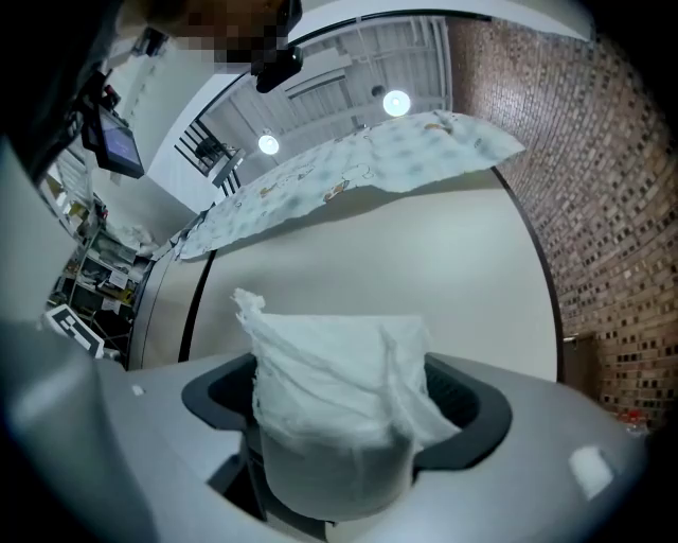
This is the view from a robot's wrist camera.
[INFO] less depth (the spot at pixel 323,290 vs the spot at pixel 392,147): spot at pixel 323,290
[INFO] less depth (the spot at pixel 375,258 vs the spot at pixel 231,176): spot at pixel 375,258
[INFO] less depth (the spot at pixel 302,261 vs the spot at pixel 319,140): spot at pixel 302,261
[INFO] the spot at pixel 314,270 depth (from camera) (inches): 11.2
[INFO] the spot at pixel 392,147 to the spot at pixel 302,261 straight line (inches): 14.1
